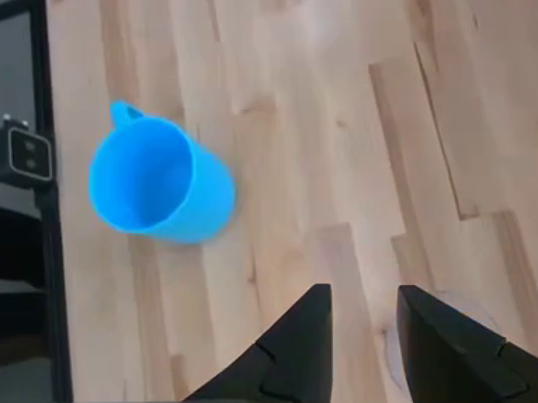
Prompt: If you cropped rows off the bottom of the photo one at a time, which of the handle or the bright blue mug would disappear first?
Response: The bright blue mug

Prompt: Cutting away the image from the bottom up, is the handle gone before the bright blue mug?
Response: No

